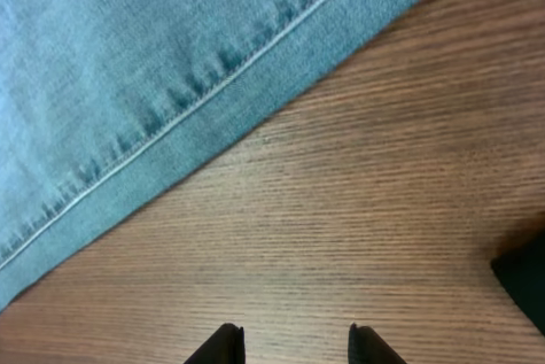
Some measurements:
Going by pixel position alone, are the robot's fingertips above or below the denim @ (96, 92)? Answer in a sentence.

In the camera image, the robot's fingertips are below the denim @ (96, 92).

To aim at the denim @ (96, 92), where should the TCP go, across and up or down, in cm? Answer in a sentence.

I'd say 9.4 centimetres to the left and 4.7 centimetres up.

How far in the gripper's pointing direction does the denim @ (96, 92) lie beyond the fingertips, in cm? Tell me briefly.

Approximately 10.8 centimetres.

